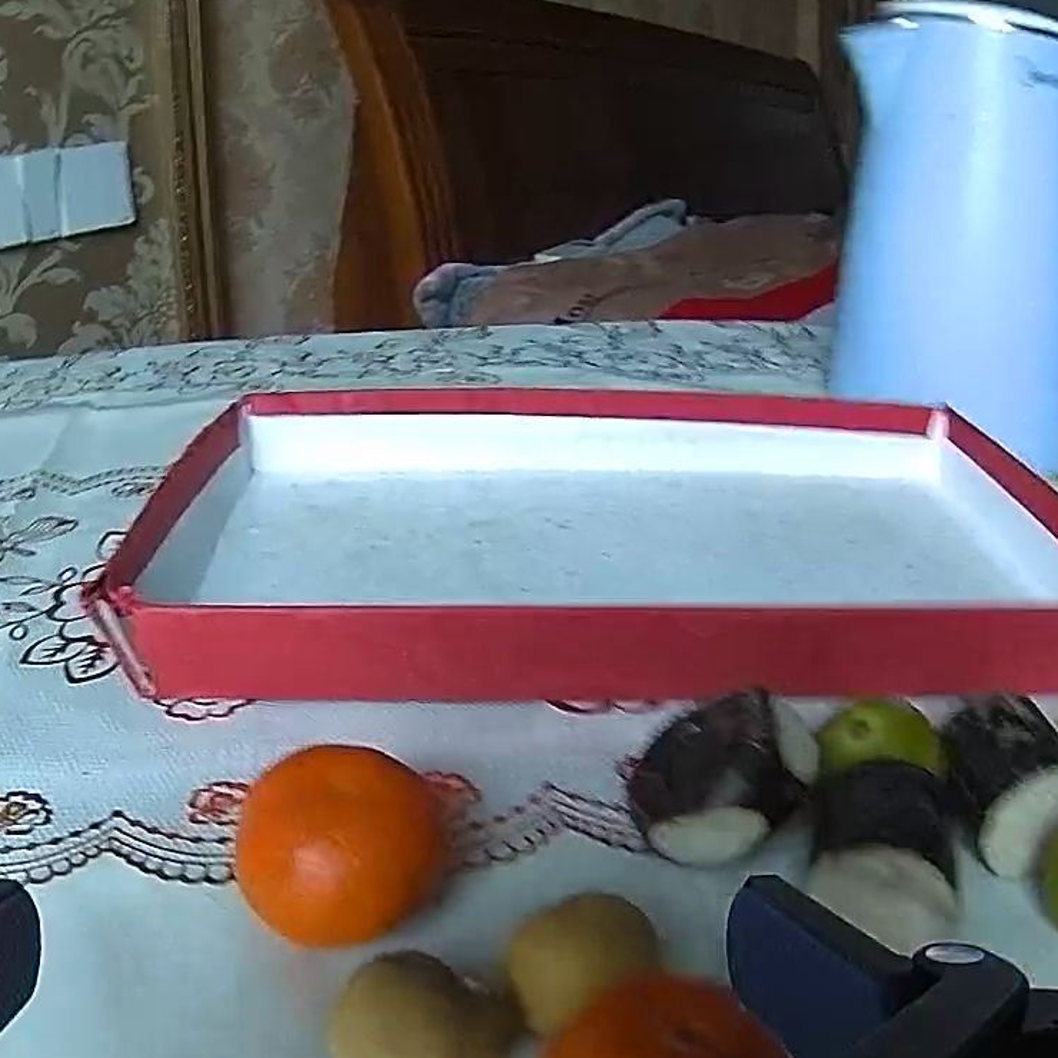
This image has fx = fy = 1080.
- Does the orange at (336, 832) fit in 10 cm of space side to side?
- Yes
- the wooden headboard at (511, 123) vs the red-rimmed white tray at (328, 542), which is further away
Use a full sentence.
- Between the red-rimmed white tray at (328, 542) and the wooden headboard at (511, 123), the one that lies farther from the camera is the wooden headboard.
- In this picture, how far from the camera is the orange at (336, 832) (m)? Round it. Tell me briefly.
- The depth of the orange at (336, 832) is 0.20 m.
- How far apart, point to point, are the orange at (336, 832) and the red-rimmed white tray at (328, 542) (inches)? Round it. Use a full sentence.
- A string stretched from the orange at (336, 832) to the red-rimmed white tray at (328, 542) would measure 8 in.
